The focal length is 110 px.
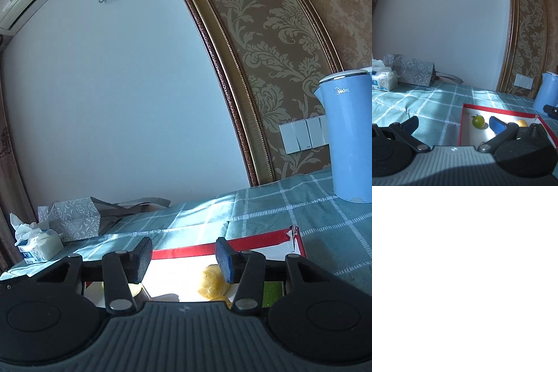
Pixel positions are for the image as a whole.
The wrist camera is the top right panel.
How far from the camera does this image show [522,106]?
1.645 feet

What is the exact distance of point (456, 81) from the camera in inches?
24.18

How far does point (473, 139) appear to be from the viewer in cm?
23.7

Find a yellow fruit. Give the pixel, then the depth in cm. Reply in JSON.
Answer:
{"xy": [522, 123], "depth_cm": 29.8}

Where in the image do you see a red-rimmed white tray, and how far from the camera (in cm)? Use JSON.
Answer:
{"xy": [497, 110], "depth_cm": 34.6}

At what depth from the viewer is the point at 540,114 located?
0.461 m

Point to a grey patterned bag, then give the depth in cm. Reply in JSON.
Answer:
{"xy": [412, 71], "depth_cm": 45.9}

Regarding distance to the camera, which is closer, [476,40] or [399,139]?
[399,139]

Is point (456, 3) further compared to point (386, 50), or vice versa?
point (386, 50)

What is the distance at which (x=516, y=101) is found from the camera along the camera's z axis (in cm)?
56.8

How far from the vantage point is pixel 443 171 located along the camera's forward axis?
0.041 metres

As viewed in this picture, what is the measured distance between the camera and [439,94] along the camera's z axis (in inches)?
17.35

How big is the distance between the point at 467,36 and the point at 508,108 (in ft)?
1.770

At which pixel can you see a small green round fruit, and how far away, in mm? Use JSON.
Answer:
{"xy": [478, 121], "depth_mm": 271}

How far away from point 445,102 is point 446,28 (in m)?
0.563

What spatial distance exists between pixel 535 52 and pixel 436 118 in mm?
817

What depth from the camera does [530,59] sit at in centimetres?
66.6

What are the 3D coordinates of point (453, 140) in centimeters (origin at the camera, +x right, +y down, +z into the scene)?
(-2.4, 10.6, 22.1)

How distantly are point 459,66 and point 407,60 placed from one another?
381 mm

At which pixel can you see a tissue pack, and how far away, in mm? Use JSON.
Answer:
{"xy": [380, 80], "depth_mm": 317}

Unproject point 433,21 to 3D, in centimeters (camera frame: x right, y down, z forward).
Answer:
(-21.9, -52.3, 63.0)

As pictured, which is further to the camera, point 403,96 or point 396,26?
point 396,26
